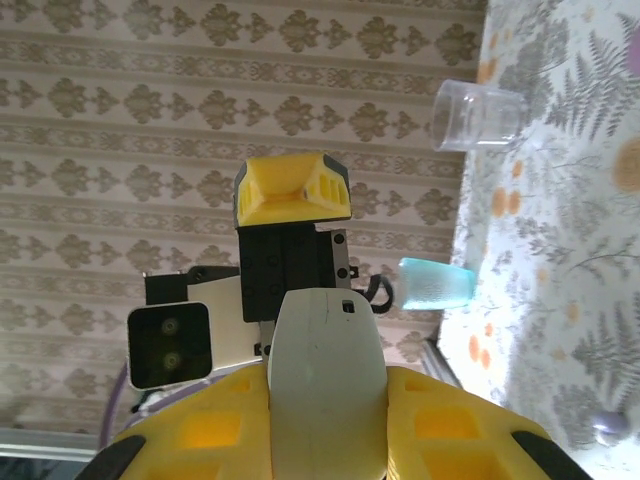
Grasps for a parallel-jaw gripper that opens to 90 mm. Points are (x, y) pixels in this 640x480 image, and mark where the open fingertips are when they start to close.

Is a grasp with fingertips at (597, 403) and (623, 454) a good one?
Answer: Yes

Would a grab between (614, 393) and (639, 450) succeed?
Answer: No

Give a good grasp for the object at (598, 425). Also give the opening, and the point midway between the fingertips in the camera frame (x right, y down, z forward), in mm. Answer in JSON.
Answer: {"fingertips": [[596, 402], [625, 453]], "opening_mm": 37, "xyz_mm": [210, 136, 282]}

